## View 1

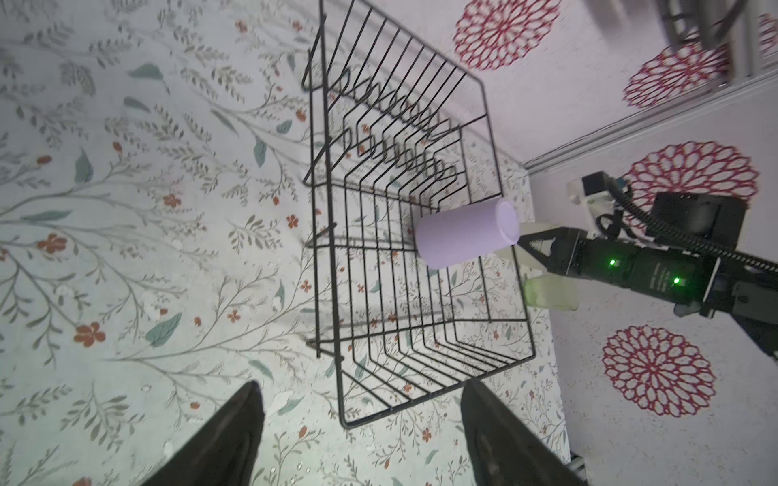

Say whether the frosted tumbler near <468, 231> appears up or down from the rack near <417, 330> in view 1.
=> up
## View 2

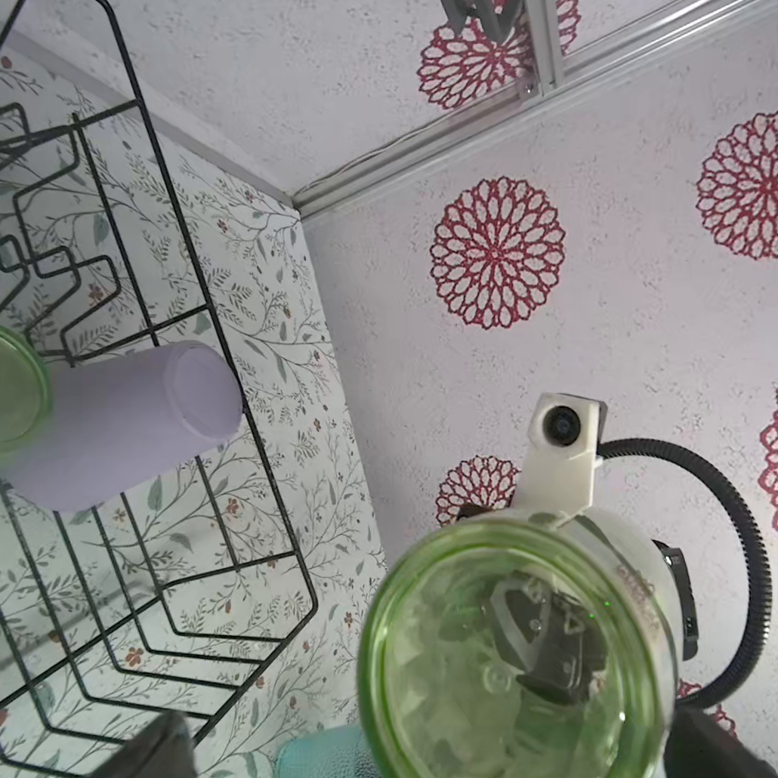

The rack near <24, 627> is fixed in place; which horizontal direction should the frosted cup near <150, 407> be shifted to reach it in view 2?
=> left
